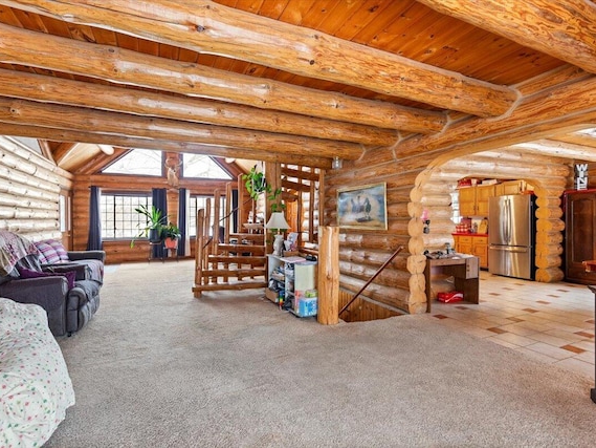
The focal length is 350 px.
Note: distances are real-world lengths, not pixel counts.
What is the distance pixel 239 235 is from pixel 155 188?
491cm

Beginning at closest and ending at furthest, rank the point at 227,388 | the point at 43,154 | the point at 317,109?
the point at 227,388, the point at 317,109, the point at 43,154

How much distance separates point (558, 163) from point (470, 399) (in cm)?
690

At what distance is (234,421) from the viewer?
2.21 meters

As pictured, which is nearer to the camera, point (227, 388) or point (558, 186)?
point (227, 388)

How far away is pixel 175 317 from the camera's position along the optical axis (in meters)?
4.58

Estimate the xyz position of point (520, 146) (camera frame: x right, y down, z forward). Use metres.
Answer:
(3.56, -1.25, 5.70)

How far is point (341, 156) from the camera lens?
5750 mm

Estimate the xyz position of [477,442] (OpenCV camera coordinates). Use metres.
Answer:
(1.04, 1.26, 2.05)

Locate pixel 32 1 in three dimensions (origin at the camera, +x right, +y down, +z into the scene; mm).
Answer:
(-1415, -1186, 1816)

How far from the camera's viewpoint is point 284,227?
594 cm

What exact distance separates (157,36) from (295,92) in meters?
1.57

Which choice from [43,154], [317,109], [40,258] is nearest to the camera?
[317,109]

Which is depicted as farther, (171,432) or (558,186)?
(558,186)

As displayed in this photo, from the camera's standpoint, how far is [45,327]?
270cm

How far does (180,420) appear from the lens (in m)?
2.21

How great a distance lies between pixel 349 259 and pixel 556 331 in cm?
296

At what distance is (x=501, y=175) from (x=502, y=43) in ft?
16.3

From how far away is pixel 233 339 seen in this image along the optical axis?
3.73 m

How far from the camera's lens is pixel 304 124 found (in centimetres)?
436

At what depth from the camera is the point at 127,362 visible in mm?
3112

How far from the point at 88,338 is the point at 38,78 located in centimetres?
265

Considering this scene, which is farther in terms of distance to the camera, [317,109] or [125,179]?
[125,179]
